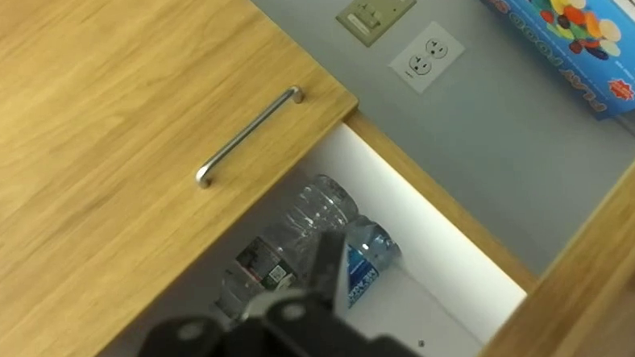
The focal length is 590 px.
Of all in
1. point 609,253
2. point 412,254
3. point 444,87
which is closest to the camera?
point 609,253

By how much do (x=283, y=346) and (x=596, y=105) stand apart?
794 millimetres

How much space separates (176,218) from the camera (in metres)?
0.46

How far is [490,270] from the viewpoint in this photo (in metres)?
0.49

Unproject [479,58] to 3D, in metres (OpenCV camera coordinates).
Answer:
(0.250, -0.187, 0.894)

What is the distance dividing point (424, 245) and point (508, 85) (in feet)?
1.31

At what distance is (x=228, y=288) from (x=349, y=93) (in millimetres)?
285

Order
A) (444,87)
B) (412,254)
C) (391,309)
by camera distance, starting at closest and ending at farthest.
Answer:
(412,254)
(391,309)
(444,87)

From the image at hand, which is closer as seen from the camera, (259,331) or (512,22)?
(259,331)

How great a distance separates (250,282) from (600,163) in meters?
0.56

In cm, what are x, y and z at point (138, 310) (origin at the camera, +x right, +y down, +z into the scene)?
(-12.7, 9.5, 44.4)

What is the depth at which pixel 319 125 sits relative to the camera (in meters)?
0.49

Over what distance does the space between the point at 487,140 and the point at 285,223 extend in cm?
35.7

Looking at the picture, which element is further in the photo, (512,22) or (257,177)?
(512,22)

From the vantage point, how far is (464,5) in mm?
917

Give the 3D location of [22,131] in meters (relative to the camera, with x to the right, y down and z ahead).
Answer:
(-0.221, -0.035, 0.478)

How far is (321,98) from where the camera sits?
49.2 cm

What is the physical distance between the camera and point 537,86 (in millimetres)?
886

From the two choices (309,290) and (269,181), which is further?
(269,181)

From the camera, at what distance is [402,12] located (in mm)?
909

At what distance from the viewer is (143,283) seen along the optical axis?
449 millimetres

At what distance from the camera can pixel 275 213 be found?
2.249 feet

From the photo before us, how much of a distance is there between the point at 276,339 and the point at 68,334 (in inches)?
14.76
